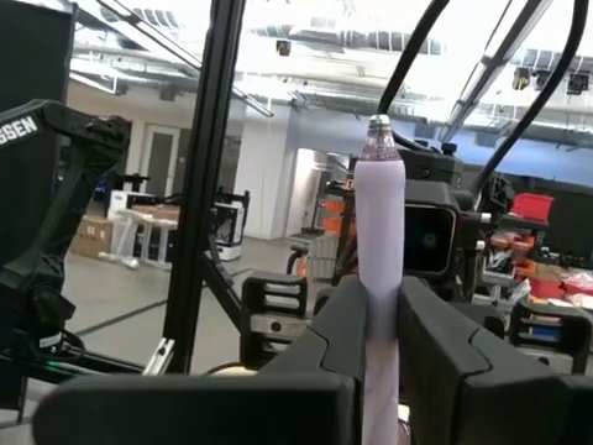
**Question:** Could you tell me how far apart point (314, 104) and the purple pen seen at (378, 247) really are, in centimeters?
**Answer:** 536.9 centimeters

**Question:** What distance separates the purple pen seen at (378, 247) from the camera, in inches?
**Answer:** 3.7 inches

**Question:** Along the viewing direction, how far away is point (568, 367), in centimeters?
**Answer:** 18.8 centimeters

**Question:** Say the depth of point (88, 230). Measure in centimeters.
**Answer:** 461.9 centimeters

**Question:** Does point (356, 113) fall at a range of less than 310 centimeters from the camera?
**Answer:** no

